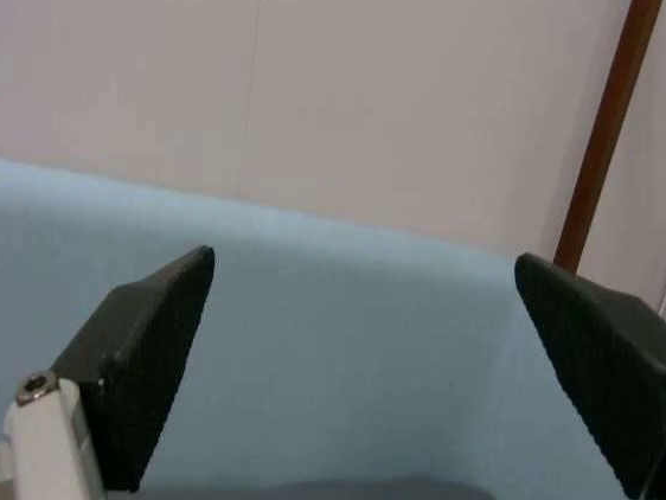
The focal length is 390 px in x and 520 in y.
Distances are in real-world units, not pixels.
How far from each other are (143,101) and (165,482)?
0.48 metres

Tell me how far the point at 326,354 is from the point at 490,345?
1.084 feet

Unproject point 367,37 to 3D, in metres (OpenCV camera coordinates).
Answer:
(0.062, -0.282, 0.687)

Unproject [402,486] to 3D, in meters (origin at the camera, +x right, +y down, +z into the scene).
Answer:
(0.138, 0.353, 0.754)

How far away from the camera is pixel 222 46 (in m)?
0.64

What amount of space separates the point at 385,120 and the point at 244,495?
57.4 cm

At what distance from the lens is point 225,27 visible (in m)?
0.63

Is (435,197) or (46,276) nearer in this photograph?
(46,276)

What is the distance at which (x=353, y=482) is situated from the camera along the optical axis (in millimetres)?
734

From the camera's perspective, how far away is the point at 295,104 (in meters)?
0.69

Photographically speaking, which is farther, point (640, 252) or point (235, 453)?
point (640, 252)

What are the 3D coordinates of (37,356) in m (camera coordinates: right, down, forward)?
(-0.438, 0.118, 0.561)

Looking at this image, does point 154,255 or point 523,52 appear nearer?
point 154,255

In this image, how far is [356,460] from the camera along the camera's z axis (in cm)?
73.6

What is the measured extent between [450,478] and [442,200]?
0.44 meters

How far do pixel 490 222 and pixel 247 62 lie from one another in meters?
0.55

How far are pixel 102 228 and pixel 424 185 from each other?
0.57 m

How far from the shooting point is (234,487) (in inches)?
26.34

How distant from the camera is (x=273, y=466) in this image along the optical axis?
0.69 meters

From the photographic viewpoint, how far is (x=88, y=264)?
545mm

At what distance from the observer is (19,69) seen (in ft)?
1.89
